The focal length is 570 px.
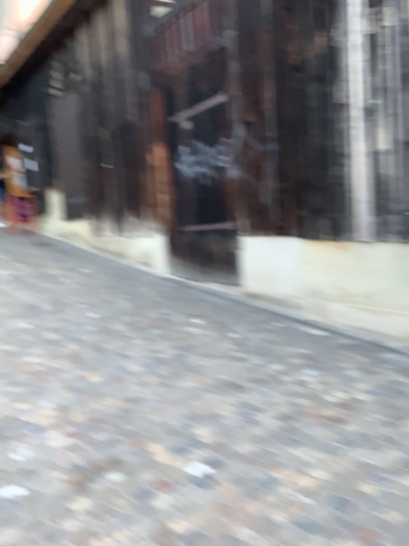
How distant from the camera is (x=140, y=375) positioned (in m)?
4.02

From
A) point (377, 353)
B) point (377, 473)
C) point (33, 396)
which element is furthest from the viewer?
point (377, 353)

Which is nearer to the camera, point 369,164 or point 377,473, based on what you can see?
point 377,473

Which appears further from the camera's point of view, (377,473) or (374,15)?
(374,15)

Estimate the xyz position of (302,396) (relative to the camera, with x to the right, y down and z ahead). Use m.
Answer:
(0.60, 0.76, 3.55)

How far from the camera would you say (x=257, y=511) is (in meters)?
2.37

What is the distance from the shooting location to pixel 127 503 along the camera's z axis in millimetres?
2468

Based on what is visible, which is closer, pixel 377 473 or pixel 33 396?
pixel 377 473

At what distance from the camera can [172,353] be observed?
450 cm

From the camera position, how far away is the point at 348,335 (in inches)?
194

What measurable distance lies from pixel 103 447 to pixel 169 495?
603mm

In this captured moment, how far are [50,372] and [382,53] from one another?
3.44m

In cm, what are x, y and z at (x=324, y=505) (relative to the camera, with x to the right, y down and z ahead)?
(49, 96, 240)

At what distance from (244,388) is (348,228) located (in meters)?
1.84

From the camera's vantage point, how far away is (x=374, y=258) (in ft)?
15.3

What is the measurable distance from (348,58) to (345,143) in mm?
685

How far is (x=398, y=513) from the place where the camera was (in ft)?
7.66

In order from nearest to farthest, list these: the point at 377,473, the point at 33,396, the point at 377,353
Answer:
the point at 377,473
the point at 33,396
the point at 377,353

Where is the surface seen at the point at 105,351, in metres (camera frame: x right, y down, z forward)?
(-0.79, 0.62, 4.57)

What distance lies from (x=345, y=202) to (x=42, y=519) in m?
3.47

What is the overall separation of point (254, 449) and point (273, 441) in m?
0.13

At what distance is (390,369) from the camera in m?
3.94

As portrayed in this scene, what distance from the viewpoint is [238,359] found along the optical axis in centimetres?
433
